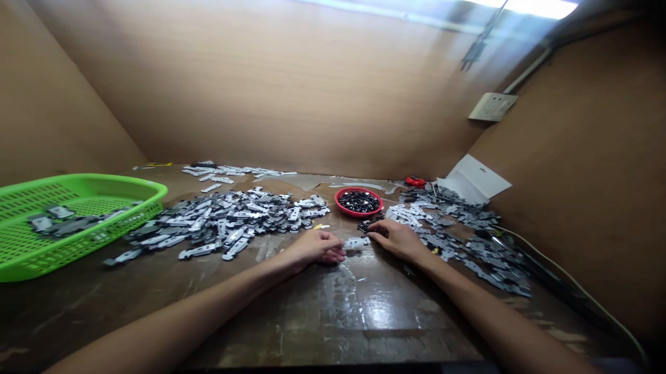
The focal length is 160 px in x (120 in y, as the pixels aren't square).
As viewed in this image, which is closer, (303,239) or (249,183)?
(303,239)

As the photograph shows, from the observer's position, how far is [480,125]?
0.545 metres

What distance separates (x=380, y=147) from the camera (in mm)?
572

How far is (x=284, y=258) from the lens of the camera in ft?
0.826

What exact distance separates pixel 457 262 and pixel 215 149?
895 millimetres

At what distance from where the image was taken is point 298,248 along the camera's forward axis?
0.270 metres

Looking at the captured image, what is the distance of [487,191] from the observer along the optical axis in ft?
1.713

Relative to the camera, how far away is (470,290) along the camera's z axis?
0.865 ft

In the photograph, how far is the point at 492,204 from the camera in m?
0.515

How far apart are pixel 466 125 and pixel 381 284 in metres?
0.665

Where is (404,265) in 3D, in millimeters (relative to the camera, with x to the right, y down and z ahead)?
(143, 222, 343)

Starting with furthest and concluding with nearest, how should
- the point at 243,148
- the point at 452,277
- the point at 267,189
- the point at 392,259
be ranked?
the point at 243,148
the point at 267,189
the point at 392,259
the point at 452,277

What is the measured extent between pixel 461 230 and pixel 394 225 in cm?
26.9

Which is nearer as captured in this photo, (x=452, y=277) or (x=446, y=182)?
(x=452, y=277)

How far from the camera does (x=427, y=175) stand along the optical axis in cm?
70.2

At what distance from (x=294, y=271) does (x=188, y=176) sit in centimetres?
57.7

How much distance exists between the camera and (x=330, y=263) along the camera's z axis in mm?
324

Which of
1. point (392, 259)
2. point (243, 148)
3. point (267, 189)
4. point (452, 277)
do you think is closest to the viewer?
point (452, 277)

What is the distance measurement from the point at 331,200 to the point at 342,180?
174mm

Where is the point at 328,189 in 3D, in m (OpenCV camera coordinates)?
(-0.029, 0.020, 0.588)

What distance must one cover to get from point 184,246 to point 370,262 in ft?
1.278

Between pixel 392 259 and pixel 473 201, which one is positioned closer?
pixel 392 259

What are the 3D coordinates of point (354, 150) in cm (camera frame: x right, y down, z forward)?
(6.1, -16.4, 57.7)
